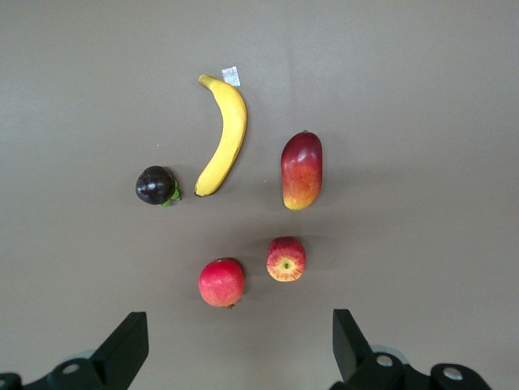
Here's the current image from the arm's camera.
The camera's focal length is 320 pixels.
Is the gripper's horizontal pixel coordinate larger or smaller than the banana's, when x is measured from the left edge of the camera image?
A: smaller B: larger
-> B
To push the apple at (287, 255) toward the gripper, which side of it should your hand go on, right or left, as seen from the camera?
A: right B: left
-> A
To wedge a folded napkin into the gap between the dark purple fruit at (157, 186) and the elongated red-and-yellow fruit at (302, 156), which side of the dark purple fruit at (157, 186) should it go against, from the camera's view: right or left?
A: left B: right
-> B
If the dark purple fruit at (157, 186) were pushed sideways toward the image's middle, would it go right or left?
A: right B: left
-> A
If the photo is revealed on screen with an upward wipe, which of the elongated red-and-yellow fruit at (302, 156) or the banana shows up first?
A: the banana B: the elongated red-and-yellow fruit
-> B
